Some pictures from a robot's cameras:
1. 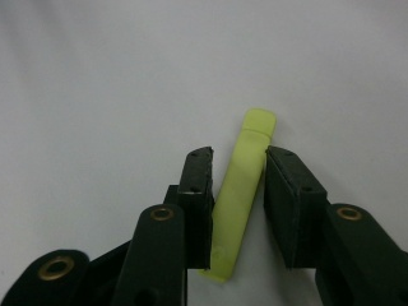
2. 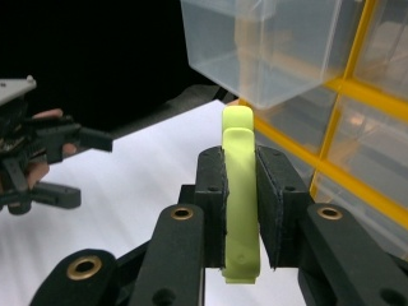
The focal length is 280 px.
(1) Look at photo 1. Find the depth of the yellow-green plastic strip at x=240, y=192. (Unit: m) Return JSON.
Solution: {"estimate_m": 0.087}
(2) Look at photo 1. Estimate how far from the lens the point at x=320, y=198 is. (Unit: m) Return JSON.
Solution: {"estimate_m": 0.067}
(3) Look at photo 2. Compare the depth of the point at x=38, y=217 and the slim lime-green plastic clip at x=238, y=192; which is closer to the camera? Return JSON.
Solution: {"estimate": "slim lime-green plastic clip at x=238, y=192"}
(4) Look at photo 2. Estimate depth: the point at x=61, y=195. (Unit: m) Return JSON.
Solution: {"estimate_m": 0.263}
